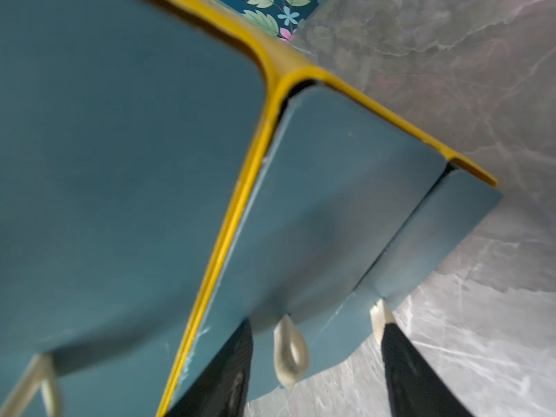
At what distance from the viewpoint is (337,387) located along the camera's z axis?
0.22m

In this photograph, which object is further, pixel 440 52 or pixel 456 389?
pixel 440 52

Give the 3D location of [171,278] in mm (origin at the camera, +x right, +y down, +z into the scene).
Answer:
(-30, 19, 73)

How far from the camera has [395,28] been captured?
203 mm

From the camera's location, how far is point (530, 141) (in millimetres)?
114

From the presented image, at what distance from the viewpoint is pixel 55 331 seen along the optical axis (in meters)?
0.07

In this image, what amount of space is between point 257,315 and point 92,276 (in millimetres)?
55

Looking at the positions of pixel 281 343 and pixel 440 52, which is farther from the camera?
pixel 440 52

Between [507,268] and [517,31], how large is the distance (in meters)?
0.14

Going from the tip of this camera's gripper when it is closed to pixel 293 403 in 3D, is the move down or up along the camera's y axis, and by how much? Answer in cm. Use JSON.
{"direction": "down", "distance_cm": 16.0}

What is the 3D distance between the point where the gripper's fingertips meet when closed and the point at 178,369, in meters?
0.05

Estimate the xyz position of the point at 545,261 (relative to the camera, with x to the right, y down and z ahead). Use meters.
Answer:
(0.141, 0.026, 0.105)

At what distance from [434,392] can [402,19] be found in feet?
0.85

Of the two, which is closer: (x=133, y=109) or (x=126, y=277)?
(x=133, y=109)

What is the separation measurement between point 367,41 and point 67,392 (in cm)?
30.7

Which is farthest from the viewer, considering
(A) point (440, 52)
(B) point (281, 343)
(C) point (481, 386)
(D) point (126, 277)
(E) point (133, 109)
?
(A) point (440, 52)

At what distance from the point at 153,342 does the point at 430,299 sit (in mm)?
164

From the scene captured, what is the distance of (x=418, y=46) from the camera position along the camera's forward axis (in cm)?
18.1

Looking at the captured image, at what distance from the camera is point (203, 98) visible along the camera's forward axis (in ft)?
0.16

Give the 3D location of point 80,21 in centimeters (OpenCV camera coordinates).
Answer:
(-2.9, -2.6, 3.9)

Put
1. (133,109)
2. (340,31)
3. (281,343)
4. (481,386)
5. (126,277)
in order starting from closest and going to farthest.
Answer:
(133,109), (126,277), (281,343), (481,386), (340,31)

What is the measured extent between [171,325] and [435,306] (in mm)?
161

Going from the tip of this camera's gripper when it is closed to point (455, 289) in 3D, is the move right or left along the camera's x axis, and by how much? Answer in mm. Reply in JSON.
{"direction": "right", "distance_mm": 103}

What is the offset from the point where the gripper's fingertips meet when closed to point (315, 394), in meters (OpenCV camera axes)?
(0.026, 0.130, 0.147)

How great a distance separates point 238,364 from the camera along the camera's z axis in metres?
0.08

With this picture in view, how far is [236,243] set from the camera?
0.231 ft

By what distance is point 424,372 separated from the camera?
64 mm
